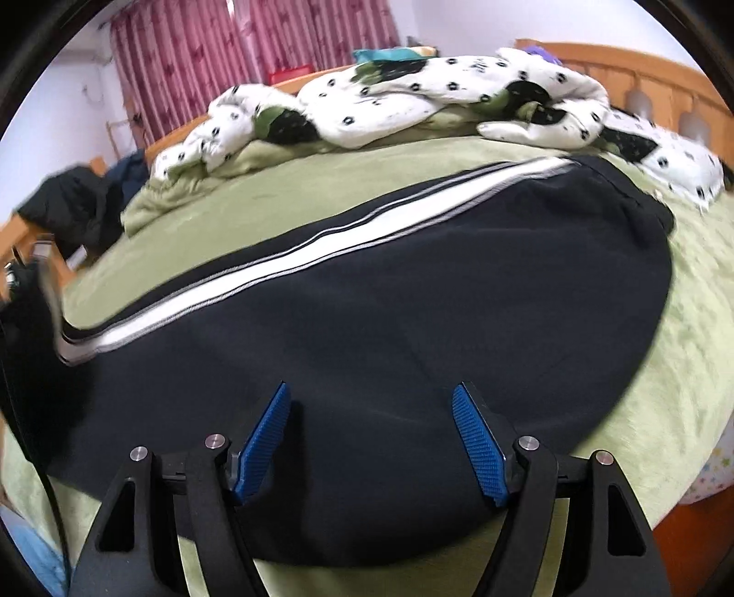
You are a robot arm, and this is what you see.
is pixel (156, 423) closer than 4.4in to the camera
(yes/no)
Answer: No.
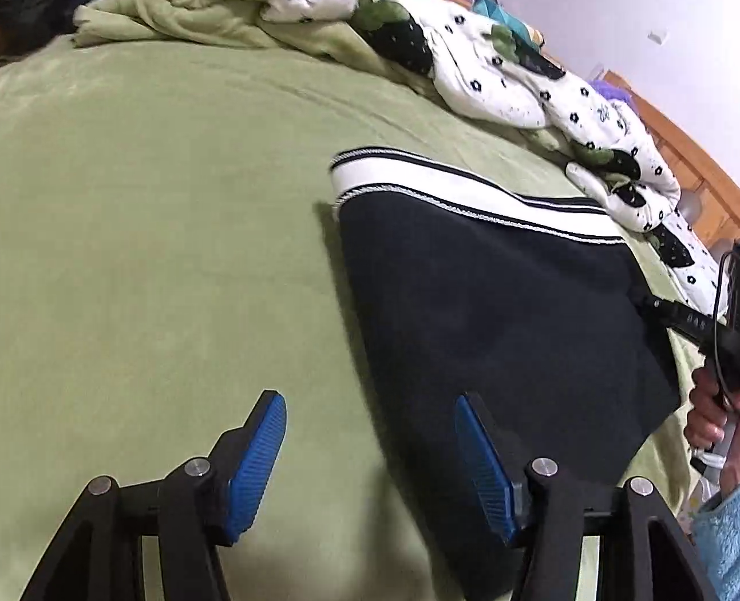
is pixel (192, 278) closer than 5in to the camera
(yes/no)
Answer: No.
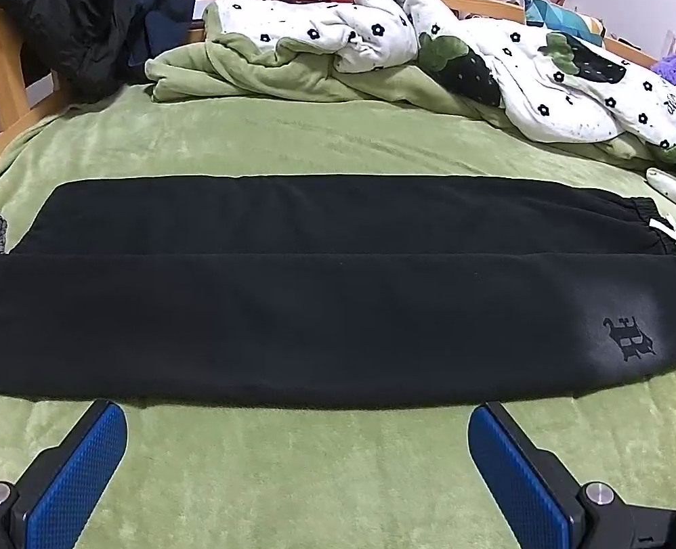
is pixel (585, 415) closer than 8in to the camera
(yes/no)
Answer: No.
